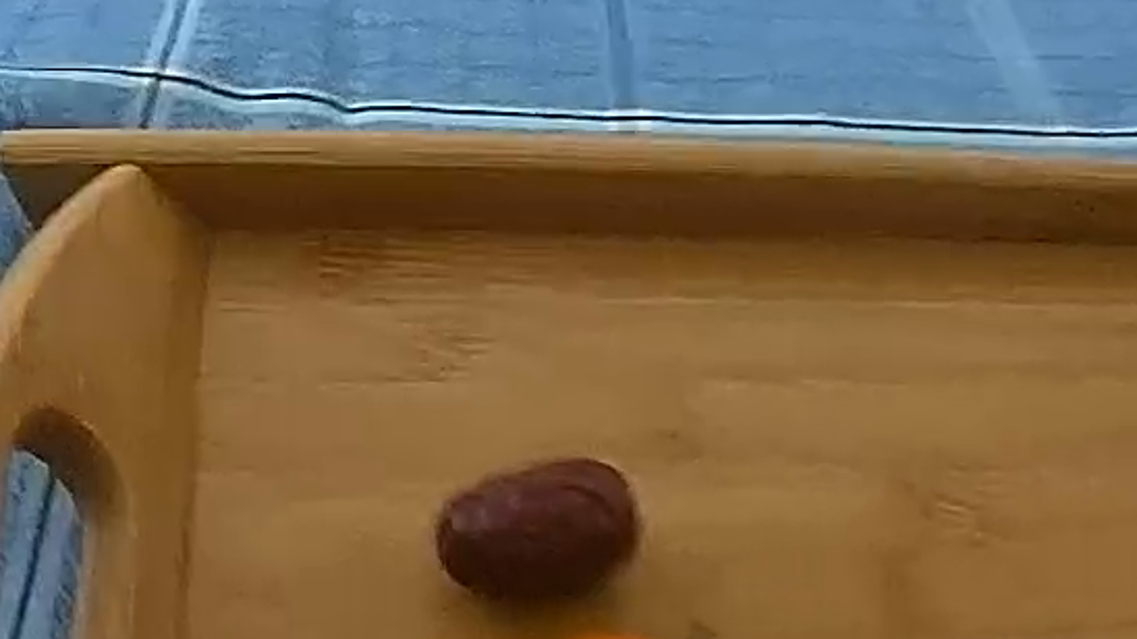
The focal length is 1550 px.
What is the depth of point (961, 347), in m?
0.302
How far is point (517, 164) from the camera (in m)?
0.299
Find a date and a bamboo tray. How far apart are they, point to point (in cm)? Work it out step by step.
Date: at (536, 525), depth ≈ 23.0 cm
Bamboo tray: at (791, 200), depth ≈ 31.5 cm
Gap in the image plane ≈ 7.2 cm
Depth gap = 31.5 - 23.0 = 8.5 cm
Straight-line distance = sqrt(gap in the image plane^2 + depth gap^2) = sqrt(7.2^2 + 8.5^2) = 11.1 cm
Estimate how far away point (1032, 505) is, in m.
0.271
